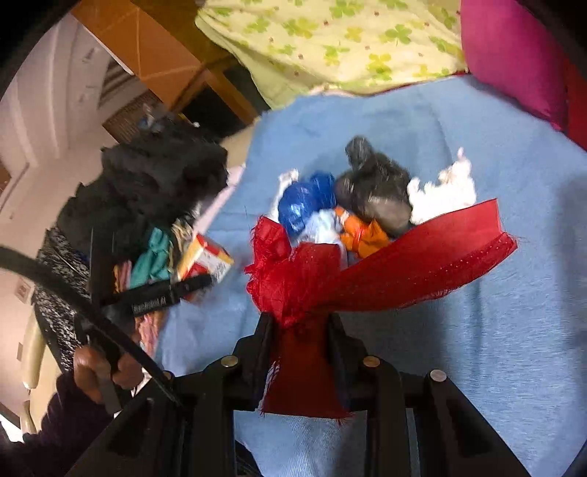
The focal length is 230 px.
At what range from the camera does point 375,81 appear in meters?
0.502

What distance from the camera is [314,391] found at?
0.088m

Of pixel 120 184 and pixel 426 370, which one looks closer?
pixel 426 370

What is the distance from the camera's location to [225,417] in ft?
0.167

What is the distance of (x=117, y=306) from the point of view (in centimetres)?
16.7

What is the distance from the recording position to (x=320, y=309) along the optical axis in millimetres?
106

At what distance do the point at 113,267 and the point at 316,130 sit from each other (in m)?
0.683

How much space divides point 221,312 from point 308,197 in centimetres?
19.8

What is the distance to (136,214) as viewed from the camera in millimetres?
574

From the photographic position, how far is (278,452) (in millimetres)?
143

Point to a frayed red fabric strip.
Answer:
[330, 279]

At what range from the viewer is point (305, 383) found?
0.297 feet

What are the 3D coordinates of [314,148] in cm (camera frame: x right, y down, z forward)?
(3.7, -23.9, 44.5)

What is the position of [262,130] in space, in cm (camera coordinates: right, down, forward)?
(-10.7, -39.2, 60.3)

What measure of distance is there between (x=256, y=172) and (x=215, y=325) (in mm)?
413

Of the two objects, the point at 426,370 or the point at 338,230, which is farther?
the point at 338,230

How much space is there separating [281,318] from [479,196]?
21.2 centimetres

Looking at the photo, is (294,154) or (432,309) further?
(294,154)
